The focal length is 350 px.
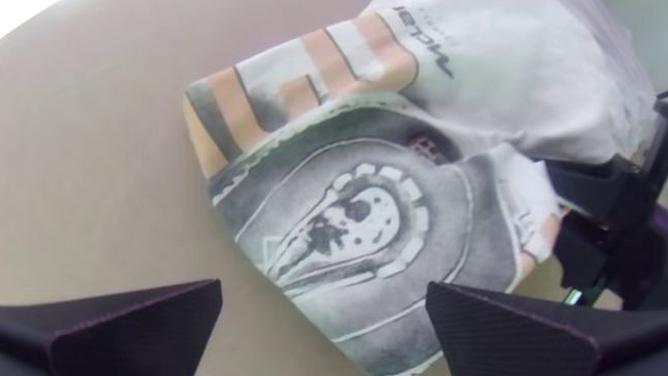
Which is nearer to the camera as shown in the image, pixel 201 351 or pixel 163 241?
pixel 201 351

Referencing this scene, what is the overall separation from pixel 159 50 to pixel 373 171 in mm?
173

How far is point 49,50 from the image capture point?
0.587 ft

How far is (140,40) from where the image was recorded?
203 millimetres

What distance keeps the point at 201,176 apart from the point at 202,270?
0.185 feet

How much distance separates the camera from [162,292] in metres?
0.077

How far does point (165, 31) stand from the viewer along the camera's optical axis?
210mm

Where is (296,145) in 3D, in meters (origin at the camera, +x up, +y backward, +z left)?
(0.017, -0.140, 0.015)

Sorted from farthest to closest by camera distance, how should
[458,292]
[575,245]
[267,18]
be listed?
[267,18], [575,245], [458,292]

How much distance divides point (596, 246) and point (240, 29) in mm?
271

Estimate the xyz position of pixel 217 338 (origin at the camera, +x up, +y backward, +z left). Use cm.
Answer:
(-8.9, -18.7, 6.9)

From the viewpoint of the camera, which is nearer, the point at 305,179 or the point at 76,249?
the point at 305,179

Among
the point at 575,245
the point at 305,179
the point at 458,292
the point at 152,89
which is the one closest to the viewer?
the point at 458,292

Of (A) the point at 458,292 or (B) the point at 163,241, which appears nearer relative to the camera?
(A) the point at 458,292

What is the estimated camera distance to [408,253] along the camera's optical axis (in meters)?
0.135

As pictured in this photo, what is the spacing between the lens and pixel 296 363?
19.9 cm

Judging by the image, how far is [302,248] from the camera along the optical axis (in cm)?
15.2

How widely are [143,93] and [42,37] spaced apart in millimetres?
110

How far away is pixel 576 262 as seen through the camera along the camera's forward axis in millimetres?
169

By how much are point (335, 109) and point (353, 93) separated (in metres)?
0.011

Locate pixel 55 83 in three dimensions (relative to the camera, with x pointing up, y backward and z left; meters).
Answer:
(0.074, -0.178, 0.189)

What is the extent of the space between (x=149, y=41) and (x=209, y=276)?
0.536 feet

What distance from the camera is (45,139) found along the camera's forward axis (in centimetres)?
17.1
